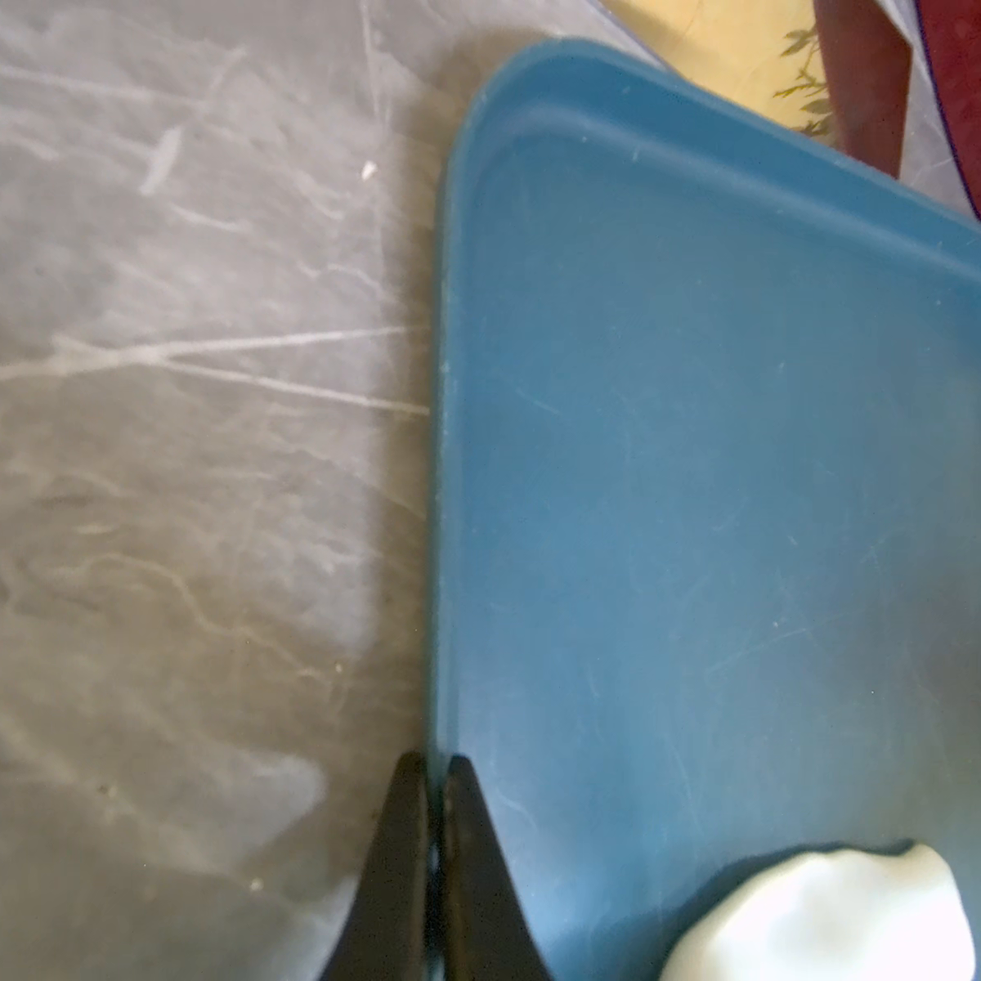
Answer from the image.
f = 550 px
Work out how far left or right the blue tray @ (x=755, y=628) is from the claw.
8 centimeters to the right
For a straight-on approach to the dough, what lateral and vertical repositioning does the gripper need first?
11 centimeters to the right, then 7 centimeters down
